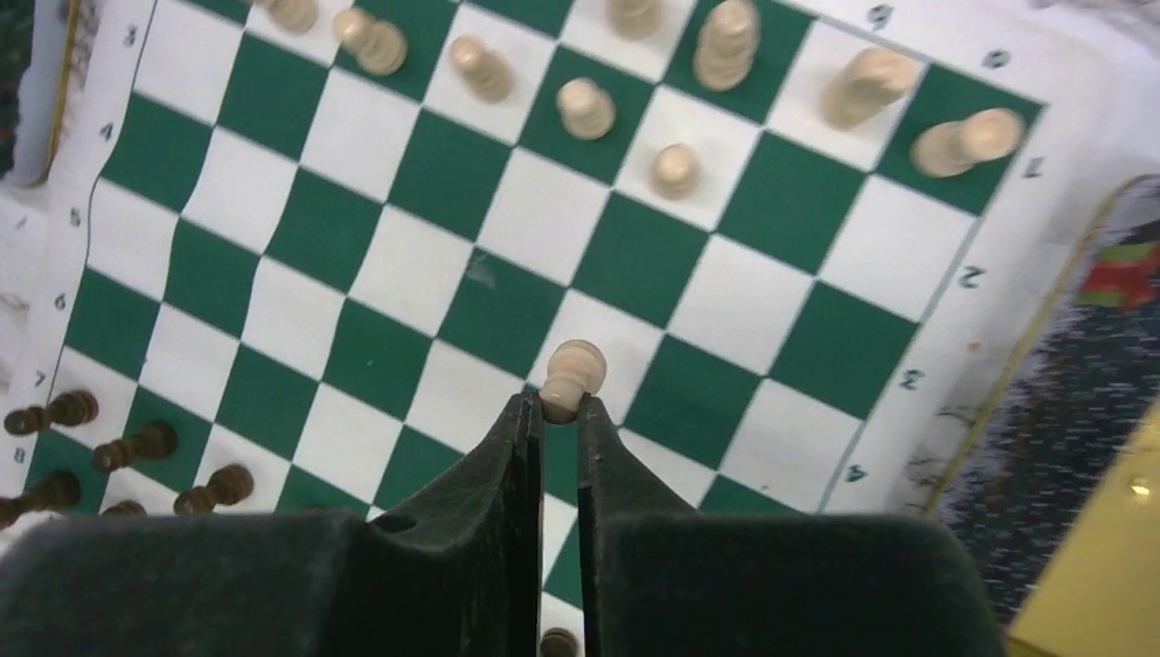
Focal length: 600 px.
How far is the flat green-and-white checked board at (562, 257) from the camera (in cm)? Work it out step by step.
Actual size ~ 36.1 cm
Endpoints: (49, 257), (1021, 257)
Size in the image = 1021 - 49 = 972 px
Distance = focal length * actual size / size in the image = 600 * 36.1 / 972 = 22.3 cm
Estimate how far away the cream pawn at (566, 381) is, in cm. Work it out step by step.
Actual size ~ 1.4 cm
Endpoints: (547, 375), (597, 391)
Size in the image = sqrt((597 - 547)**2 + (391 - 375)**2) = 52 px
Distance = focal length * actual size / size in the image = 600 * 1.4 / 52 = 16.2 cm
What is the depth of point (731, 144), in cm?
19.4
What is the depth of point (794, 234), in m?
0.195
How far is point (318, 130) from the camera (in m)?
0.216
